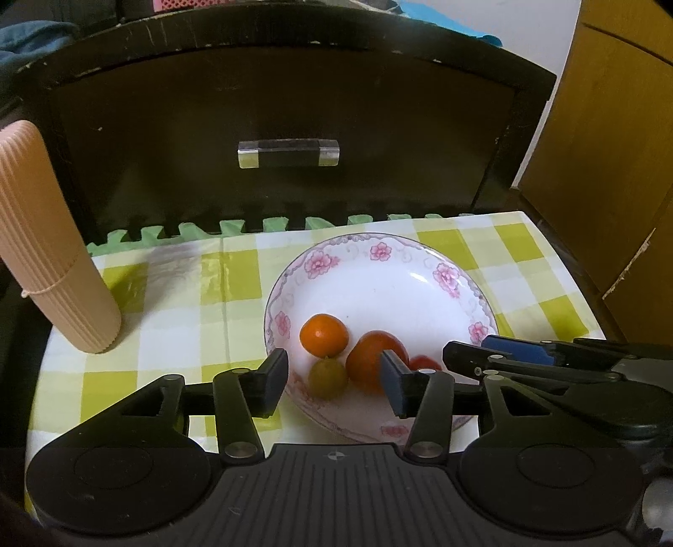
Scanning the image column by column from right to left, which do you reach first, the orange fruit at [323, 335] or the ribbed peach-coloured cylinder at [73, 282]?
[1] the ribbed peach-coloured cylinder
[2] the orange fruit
2
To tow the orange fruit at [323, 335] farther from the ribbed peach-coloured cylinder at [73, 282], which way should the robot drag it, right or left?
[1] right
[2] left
1
